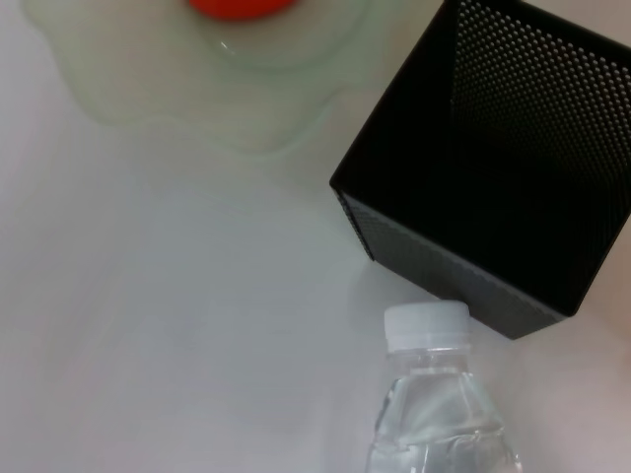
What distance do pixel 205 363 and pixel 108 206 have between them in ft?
0.31

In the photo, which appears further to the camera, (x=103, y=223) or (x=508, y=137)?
(x=103, y=223)

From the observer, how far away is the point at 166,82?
1.022 feet

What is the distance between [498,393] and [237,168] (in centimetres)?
15.7

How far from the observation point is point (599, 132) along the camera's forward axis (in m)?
0.20

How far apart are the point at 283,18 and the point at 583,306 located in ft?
0.65

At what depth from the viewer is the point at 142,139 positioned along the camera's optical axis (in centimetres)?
30.6

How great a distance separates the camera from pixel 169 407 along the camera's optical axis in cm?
26.9

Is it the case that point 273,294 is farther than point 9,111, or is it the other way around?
point 9,111

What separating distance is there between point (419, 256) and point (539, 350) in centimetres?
9.0

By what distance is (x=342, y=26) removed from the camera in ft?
0.98

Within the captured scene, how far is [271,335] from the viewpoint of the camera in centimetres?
26.9

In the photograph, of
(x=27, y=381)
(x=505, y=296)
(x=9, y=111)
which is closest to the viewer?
(x=505, y=296)

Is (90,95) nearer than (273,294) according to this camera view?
No

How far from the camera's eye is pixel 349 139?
0.29 metres

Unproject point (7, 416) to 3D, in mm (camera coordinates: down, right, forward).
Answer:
(84, -148, 283)

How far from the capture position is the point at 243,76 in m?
0.30

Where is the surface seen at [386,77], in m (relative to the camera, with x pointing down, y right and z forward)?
(-0.078, 0.032, 0.291)

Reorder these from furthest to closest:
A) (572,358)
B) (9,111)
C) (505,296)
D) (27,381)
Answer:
(9,111), (27,381), (572,358), (505,296)

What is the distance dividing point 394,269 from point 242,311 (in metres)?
0.07

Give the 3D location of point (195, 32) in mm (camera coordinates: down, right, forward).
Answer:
(-107, -65, 311)

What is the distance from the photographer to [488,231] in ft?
0.85

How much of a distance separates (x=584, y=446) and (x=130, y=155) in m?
0.24
